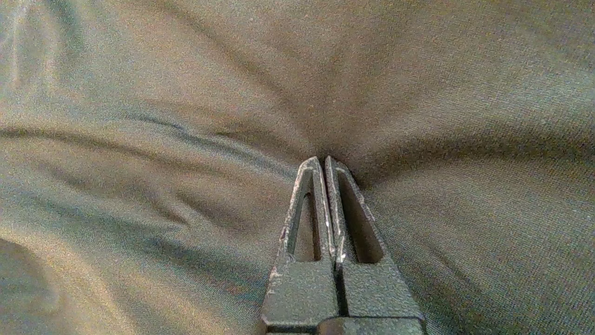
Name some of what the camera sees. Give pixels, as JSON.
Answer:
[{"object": "plain black T-shirt fabric", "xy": [186, 139]}]

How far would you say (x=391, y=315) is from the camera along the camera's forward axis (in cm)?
6.5

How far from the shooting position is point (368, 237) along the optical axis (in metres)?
0.087

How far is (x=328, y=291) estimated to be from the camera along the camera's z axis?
0.232 ft

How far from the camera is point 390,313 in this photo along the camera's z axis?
66 mm
